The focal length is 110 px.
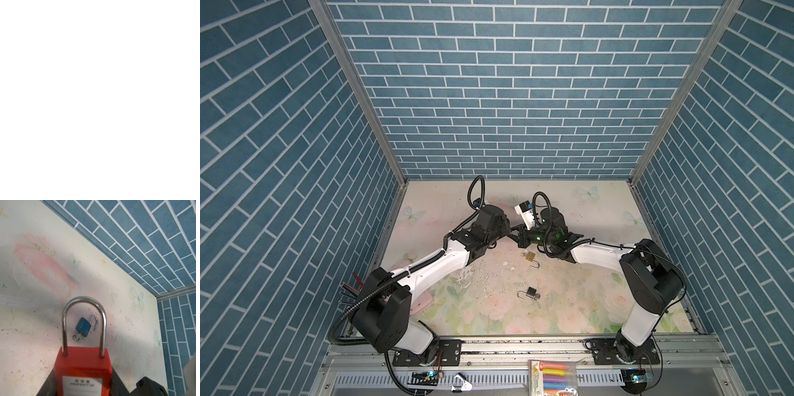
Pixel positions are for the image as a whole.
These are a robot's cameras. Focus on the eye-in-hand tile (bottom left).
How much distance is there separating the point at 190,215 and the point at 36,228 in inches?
17.53

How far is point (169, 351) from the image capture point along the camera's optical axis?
64.6 centimetres

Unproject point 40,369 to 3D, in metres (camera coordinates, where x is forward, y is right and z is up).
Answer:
(0.195, -0.117, -0.135)

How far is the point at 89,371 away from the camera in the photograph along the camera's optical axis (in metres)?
0.070

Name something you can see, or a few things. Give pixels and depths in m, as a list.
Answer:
- red padlock [83,366]: 0.071 m

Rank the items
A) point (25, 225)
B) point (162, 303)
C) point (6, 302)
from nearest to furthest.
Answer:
point (6, 302), point (25, 225), point (162, 303)

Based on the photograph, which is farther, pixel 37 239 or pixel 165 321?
pixel 165 321

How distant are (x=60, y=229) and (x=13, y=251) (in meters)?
0.166

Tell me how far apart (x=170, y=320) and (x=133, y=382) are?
455 mm

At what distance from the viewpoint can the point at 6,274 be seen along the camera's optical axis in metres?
0.203

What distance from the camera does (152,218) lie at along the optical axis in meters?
0.398

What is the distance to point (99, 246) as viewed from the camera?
0.485 m

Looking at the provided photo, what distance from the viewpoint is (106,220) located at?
40.0cm

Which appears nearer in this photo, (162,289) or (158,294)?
(162,289)

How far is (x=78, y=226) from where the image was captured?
41.7 cm

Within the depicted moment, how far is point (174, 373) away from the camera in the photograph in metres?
0.594

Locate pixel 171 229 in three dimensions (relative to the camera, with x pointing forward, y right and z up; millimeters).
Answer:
(427, 236, 210)

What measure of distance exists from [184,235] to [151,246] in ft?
0.306
